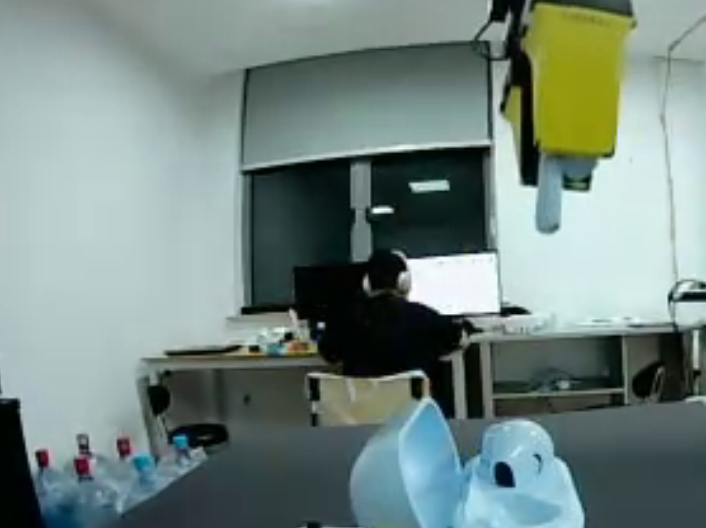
farther from camera: the surface at (628, 336) or the earbud at (549, 189)?
Answer:
The surface at (628, 336), by depth.
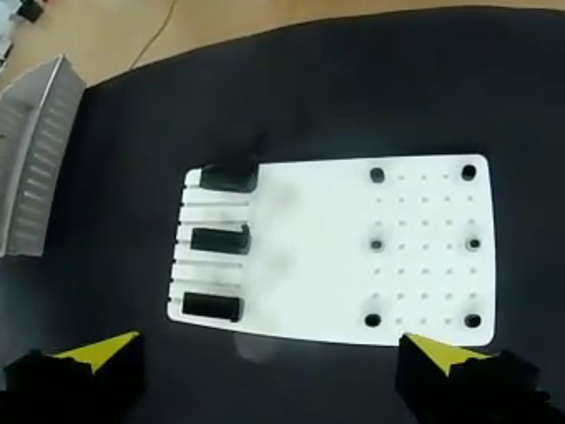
farther from camera: the board at (323, 266) or the surface at (157, 291)?
Answer:
The surface at (157, 291), by depth.
